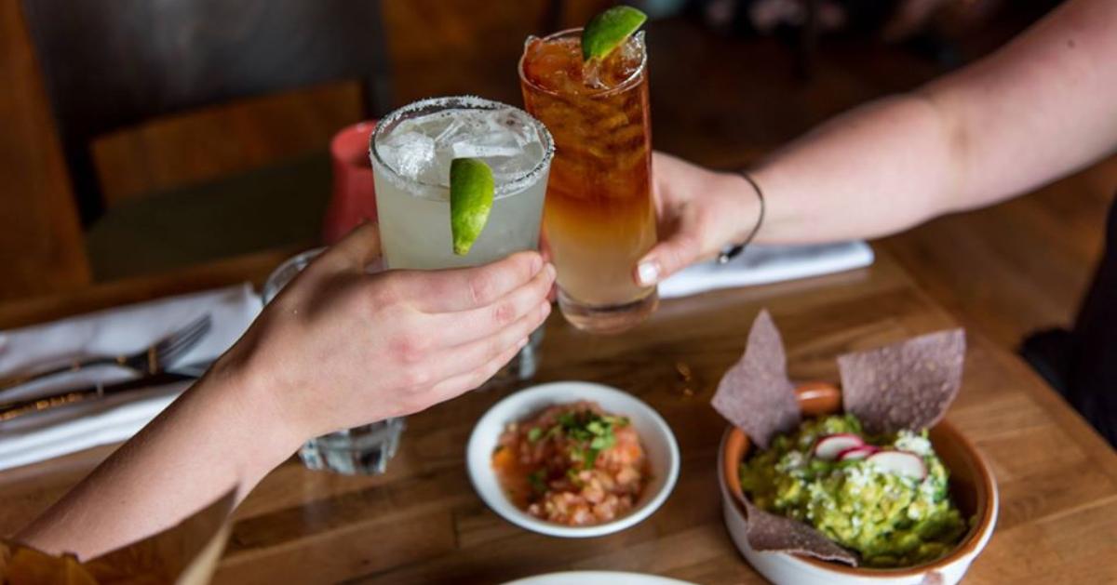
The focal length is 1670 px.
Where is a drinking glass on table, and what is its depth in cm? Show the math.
Position in the image: (596, 174)
Endpoints: (580, 29), (611, 330)
Apparent span = √((611 − 580)² + (330 − 29)²) = 303 px
Real span ≈ 15.4 cm
Depth = focal length × real span ÷ apparent span = 1670 × 15.4 ÷ 303 = 84.9 cm
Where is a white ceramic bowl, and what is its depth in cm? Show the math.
Position in the image: (564, 395)
Endpoints: (465, 449), (678, 453)
Apparent span = √((678 − 465)² + (453 − 449)²) = 213 px
Real span ≈ 11.6 cm
Depth = focal length × real span ÷ apparent span = 1670 × 11.6 ÷ 213 = 90.9 cm
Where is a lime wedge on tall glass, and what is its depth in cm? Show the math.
Position in the image: (469, 201)
Endpoints: (464, 255), (473, 159)
Apparent span = √((473 − 464)² + (255 − 159)²) = 96 px
Real span ≈ 4.3 cm
Depth = focal length × real span ÷ apparent span = 1670 × 4.3 ÷ 96 = 74.8 cm
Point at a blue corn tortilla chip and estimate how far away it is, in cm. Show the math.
Position in the image: (760, 386)
Endpoints: (758, 445), (761, 311)
Apparent span = √((761 − 758)² + (445 − 311)²) = 134 px
Real span ≈ 7.3 cm
Depth = focal length × real span ÷ apparent span = 1670 × 7.3 ÷ 134 = 91.0 cm
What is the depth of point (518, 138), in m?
0.796
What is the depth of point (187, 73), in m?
1.295
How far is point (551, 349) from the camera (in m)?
0.995
